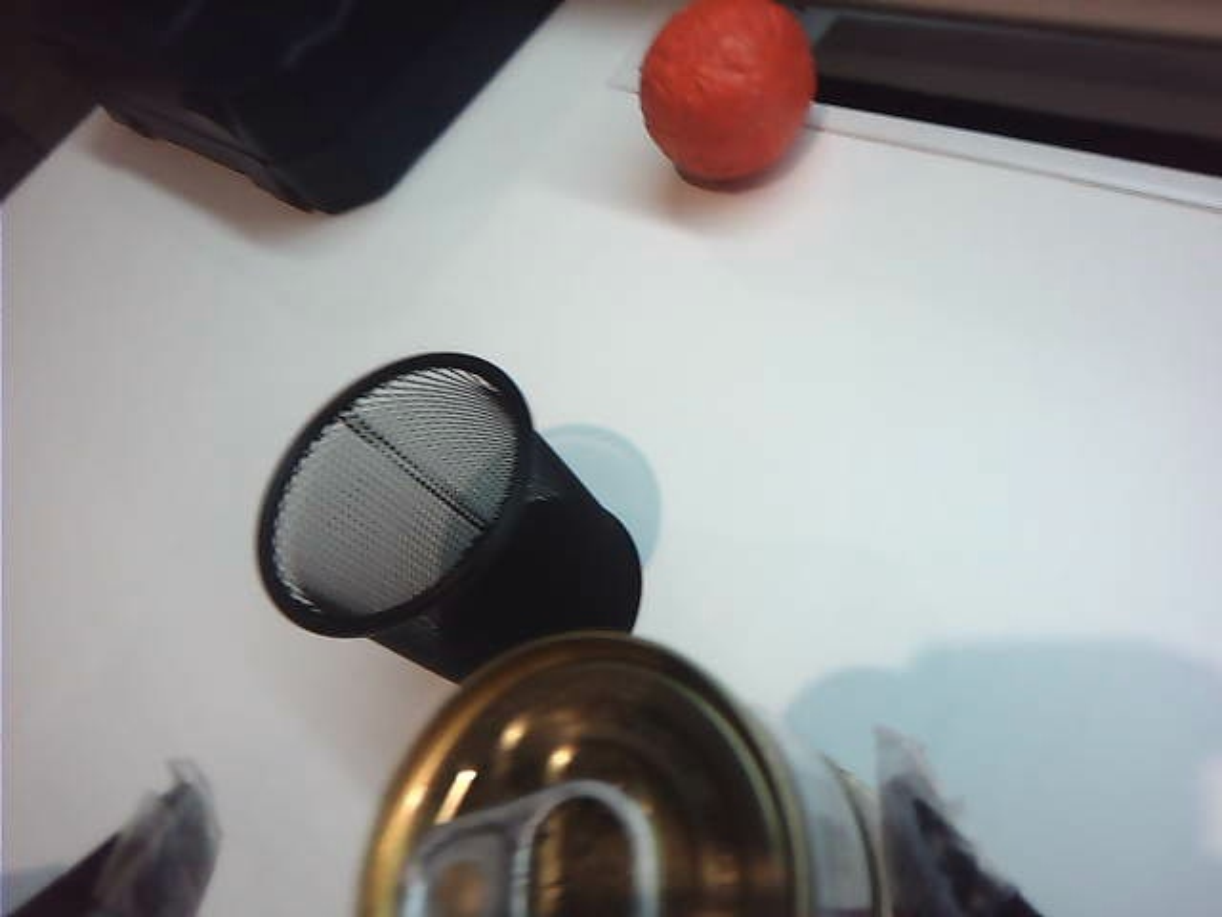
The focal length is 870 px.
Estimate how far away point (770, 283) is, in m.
0.361
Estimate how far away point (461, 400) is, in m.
0.277
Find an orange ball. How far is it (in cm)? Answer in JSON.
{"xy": [728, 71], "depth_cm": 34.5}
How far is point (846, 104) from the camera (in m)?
0.397
